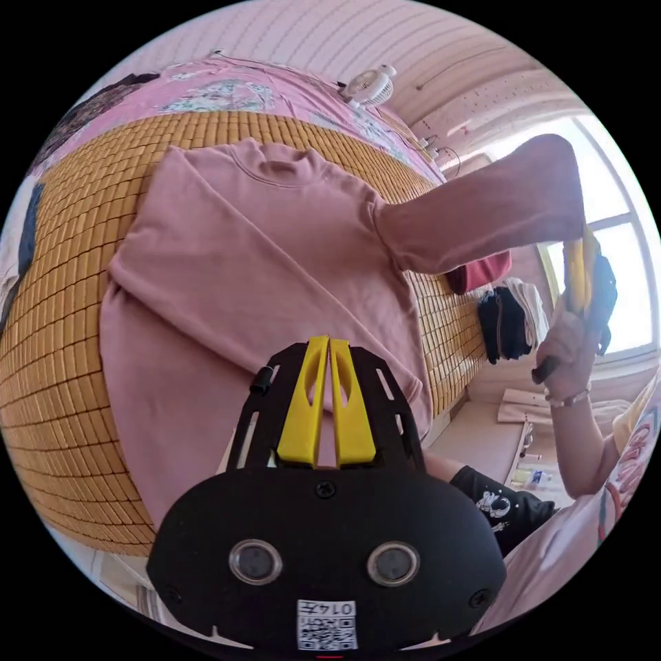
estimated depth of the spot at <189, 308> = 17.3 cm
the spot at <189, 308> → the spot at <409, 394> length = 33.8 cm
lens-to-spot at <409, 394> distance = 30.7 cm
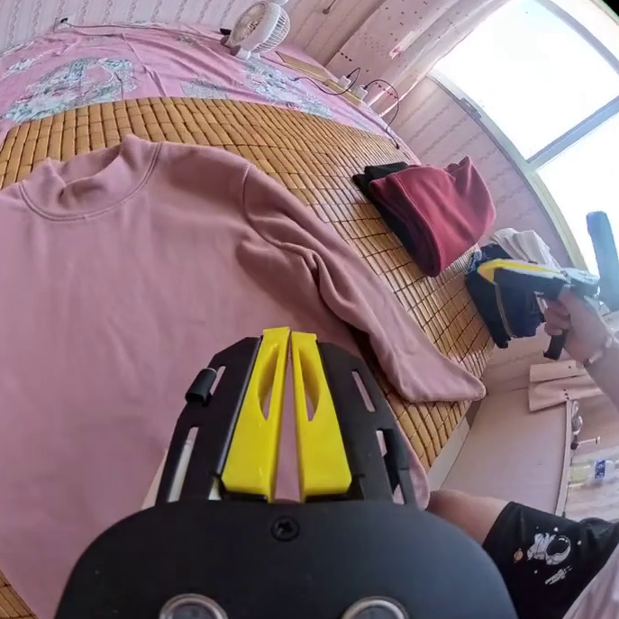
estimated depth of the spot at <354, 386> = 8.9 cm
the spot at <236, 156> → the spot at <184, 260> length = 16.1 cm
lens-to-spot at <366, 110> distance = 90.6 cm
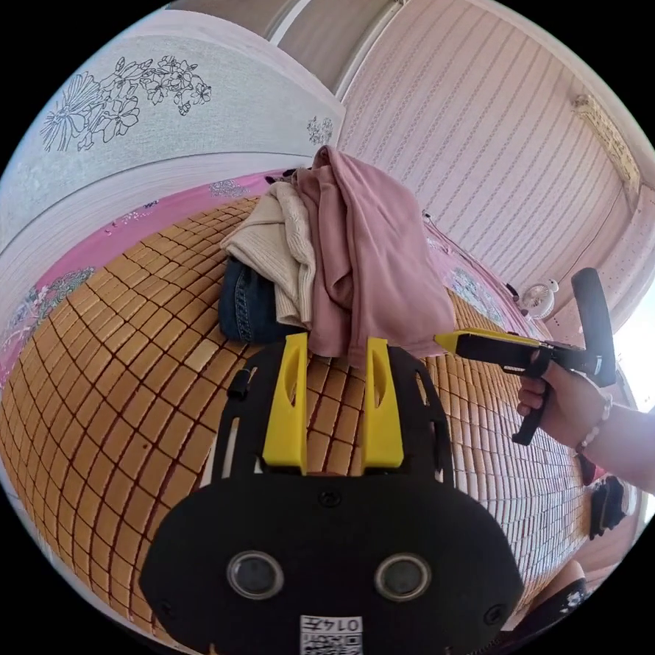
estimated depth of the spot at <351, 264> = 18.3 cm
the spot at <177, 284> → the spot at <251, 263> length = 11.4 cm
lens-to-spot at <177, 284> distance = 21.8 cm
